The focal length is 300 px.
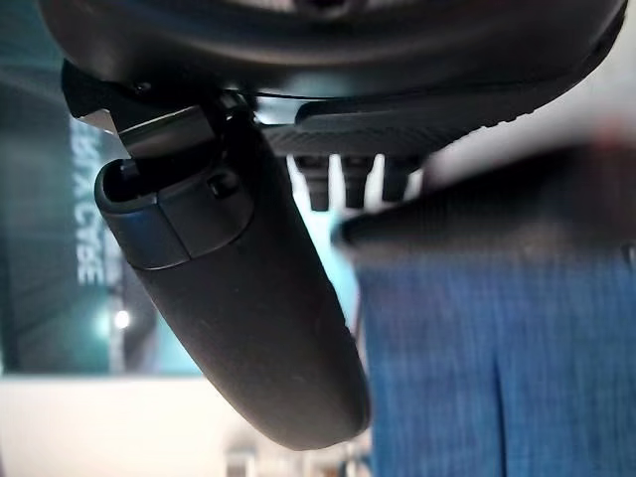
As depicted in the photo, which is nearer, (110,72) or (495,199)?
(110,72)

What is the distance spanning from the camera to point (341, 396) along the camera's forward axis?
74 mm

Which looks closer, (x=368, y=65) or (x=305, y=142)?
(x=368, y=65)

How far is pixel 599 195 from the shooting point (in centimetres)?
7.0

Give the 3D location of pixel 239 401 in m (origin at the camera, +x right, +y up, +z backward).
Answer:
(-0.019, -0.037, -0.072)

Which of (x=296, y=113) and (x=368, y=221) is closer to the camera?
(x=296, y=113)

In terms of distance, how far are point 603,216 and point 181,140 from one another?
0.304ft

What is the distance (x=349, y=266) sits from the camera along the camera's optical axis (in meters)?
0.14

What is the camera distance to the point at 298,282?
6.2 cm

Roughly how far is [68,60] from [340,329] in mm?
73

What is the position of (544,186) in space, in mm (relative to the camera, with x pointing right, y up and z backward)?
(56, 15, -74)

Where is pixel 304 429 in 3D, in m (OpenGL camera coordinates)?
(-0.003, -0.046, -0.076)

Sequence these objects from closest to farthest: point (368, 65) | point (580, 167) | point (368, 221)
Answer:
point (368, 65), point (580, 167), point (368, 221)

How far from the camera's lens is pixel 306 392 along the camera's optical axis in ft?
0.23

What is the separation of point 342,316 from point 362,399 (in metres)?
0.02

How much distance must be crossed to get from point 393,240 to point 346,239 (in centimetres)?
1.9

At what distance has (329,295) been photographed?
70mm

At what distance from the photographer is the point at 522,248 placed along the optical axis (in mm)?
79

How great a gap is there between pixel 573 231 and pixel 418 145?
4.2 cm

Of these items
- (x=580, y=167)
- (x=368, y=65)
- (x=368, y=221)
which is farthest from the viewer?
(x=368, y=221)

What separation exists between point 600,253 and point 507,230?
2.0 cm

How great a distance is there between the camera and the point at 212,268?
0.186ft

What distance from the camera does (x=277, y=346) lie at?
0.07 metres
